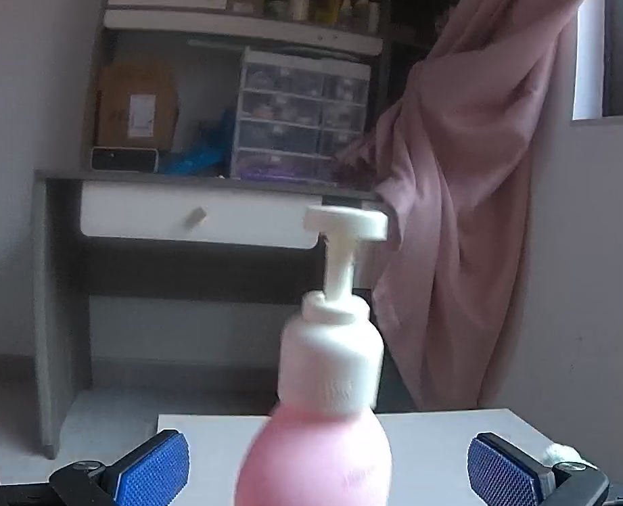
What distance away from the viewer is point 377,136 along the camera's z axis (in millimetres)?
1598

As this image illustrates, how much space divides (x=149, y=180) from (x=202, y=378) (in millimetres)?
1001

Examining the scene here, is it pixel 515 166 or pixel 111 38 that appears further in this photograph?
pixel 111 38

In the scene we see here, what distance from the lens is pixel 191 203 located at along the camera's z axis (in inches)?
49.72

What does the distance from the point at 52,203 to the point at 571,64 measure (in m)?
1.410

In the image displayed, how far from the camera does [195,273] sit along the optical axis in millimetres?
1926

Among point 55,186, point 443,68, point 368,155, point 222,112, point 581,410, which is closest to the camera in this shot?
point 581,410

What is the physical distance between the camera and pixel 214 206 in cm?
127.6

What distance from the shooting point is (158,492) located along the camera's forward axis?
0.357 ft

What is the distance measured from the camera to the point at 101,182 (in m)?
1.205

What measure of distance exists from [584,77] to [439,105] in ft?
1.406

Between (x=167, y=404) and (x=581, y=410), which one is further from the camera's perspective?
(x=167, y=404)

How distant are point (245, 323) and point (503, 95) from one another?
1.274 metres

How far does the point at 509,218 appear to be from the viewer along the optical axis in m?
1.357

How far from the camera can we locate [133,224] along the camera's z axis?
48.73 inches

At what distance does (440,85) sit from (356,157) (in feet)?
1.186

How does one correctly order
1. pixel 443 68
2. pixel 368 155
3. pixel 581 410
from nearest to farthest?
pixel 581 410 < pixel 443 68 < pixel 368 155

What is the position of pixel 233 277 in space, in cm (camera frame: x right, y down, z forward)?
(-30.1, 9.0, 196.0)

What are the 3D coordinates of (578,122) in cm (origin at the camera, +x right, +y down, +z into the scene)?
(65.7, -33.9, 113.0)

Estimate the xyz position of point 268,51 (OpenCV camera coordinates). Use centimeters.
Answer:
(-14.5, -68.6, 164.5)

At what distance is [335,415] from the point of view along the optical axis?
0.189 metres

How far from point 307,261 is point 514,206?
884 mm
